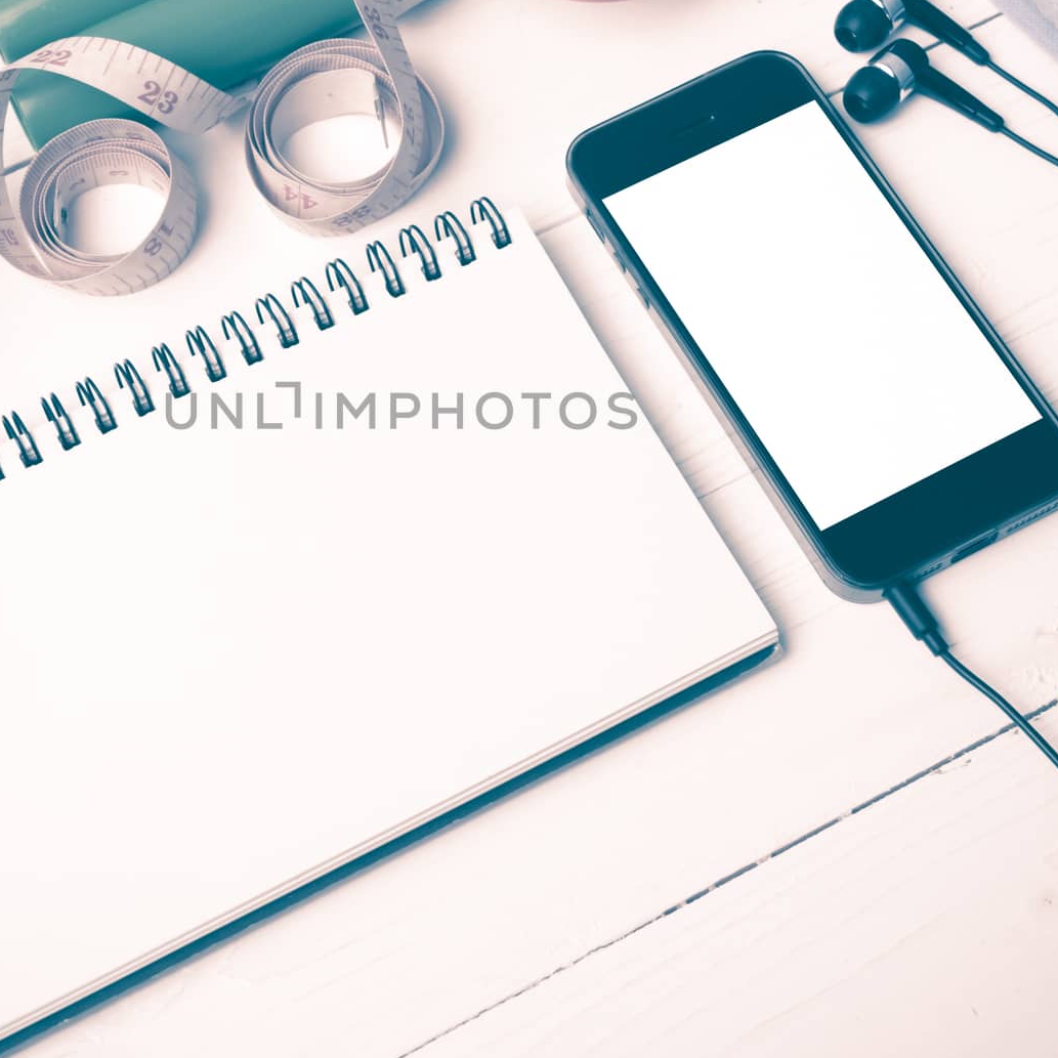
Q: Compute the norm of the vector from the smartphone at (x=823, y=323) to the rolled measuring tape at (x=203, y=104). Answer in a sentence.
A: The 3D distance between the smartphone at (x=823, y=323) and the rolled measuring tape at (x=203, y=104) comes to 6.0 in.
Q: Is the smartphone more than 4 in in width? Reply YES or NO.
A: NO
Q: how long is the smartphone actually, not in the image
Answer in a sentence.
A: In the real world, the longest dimension of the smartphone is about 5.0 in.
